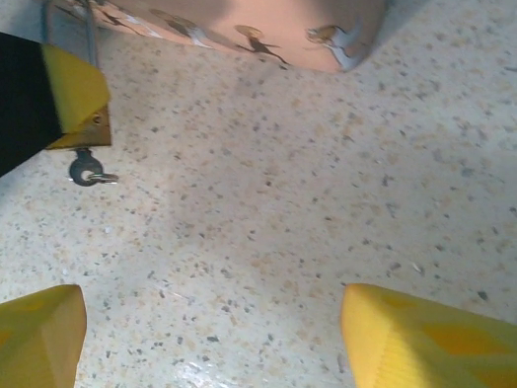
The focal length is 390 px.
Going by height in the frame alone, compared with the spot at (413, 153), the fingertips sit lower.
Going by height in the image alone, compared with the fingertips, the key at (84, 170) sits higher.
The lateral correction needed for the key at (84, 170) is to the left.
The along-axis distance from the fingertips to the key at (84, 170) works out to 4 in.
